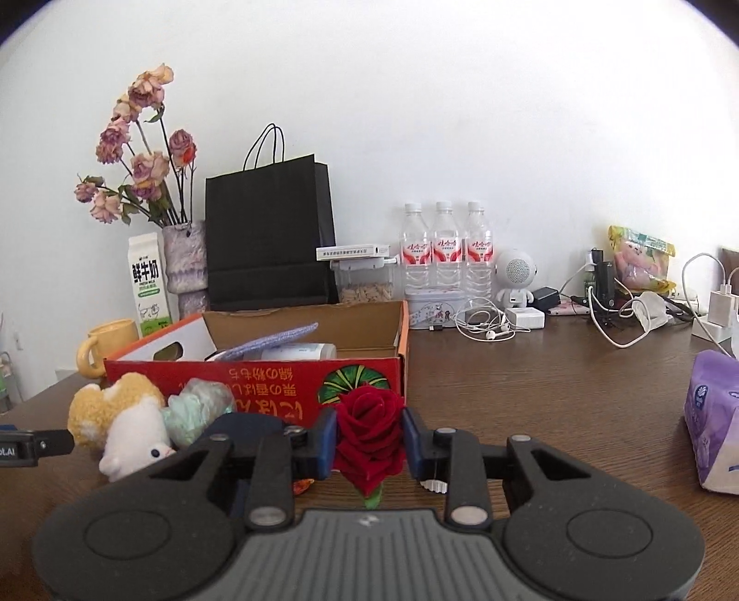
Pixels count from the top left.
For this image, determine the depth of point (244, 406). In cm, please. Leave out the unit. 29
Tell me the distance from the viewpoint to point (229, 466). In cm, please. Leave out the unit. 8
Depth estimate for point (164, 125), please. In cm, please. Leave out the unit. 67
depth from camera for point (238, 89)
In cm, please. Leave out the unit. 63
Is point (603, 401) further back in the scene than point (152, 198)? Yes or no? no
